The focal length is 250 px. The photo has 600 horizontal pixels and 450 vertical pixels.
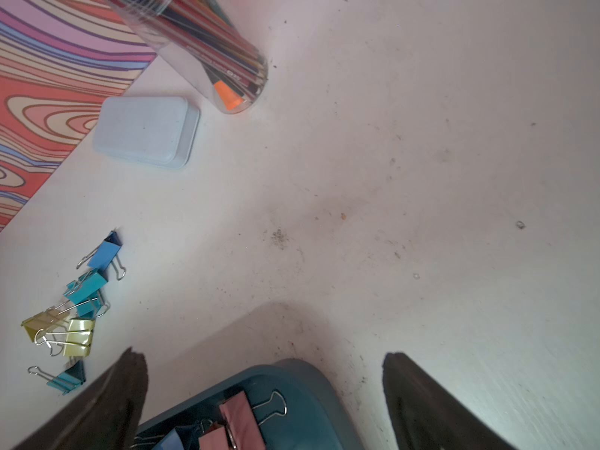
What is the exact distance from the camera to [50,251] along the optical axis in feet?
1.39

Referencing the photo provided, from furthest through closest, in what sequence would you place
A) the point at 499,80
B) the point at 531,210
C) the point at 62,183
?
the point at 62,183 > the point at 499,80 > the point at 531,210

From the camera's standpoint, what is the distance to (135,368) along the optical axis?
8.2 centimetres

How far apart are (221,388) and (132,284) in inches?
9.16

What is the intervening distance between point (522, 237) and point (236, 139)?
11.48 inches

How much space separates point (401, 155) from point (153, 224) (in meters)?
0.33

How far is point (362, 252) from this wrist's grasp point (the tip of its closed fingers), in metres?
0.17

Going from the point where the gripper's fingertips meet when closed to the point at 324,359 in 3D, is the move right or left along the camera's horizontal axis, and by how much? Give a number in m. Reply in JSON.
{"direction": "right", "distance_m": 0.032}

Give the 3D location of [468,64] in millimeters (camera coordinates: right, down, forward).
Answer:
(148, -133, 243)

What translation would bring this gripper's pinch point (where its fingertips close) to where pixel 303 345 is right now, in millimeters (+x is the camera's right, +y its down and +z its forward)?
(13, 59, 153)

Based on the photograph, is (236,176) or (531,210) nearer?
(531,210)

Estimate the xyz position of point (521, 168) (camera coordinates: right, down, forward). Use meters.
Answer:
(0.171, -0.041, 0.219)

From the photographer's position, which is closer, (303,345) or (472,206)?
(472,206)

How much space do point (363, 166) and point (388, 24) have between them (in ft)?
0.47

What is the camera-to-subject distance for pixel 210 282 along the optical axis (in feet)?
0.97

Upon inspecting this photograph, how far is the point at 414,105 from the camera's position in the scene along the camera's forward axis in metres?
0.25

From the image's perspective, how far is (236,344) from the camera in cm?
27.1

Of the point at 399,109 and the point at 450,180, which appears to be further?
the point at 399,109

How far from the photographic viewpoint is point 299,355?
24.8 cm

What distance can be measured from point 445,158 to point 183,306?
31.8 cm

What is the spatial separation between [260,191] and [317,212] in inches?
2.93

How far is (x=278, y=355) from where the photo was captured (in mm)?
254

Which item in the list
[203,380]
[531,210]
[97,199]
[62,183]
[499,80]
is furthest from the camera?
[62,183]

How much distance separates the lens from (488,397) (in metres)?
0.20

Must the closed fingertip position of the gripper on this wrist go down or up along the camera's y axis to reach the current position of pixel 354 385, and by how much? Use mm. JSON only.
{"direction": "down", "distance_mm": 80}

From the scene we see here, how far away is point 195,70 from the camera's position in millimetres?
261

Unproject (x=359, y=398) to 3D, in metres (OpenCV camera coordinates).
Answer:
(0.049, 0.139, 0.225)
